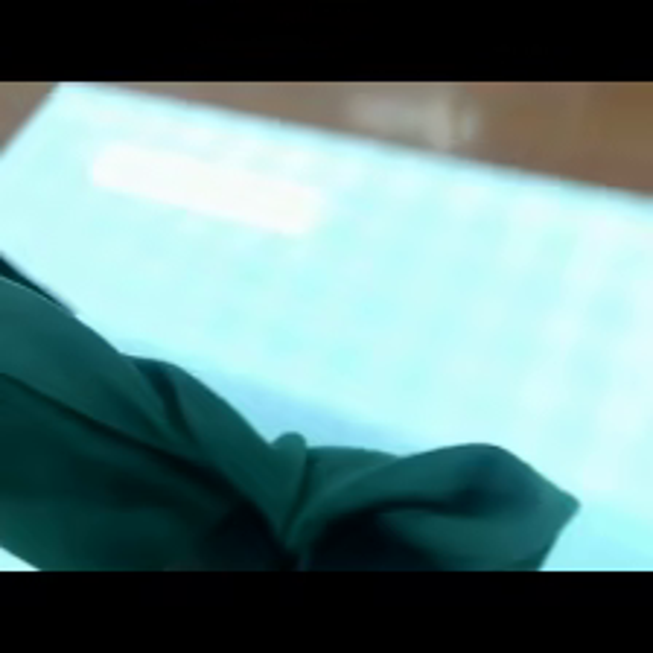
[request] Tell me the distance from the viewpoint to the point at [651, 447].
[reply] Depth: 56.7 centimeters.
